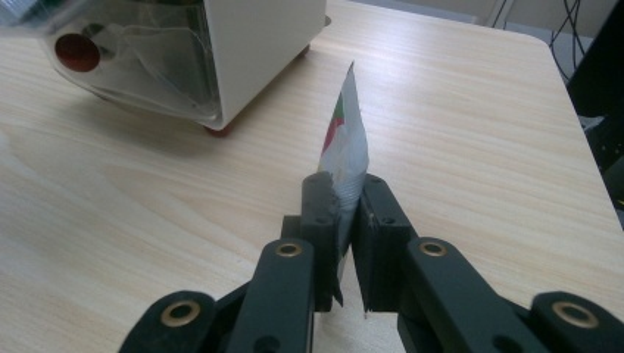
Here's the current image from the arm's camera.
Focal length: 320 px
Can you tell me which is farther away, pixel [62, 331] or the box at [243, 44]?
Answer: box at [243, 44]
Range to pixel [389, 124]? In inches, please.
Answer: 8.7
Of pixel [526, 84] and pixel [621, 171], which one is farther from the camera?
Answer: pixel [621, 171]
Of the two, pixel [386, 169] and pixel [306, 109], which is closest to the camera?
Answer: pixel [386, 169]
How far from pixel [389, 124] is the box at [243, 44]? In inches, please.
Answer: 4.3
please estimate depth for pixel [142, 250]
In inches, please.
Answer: 5.7
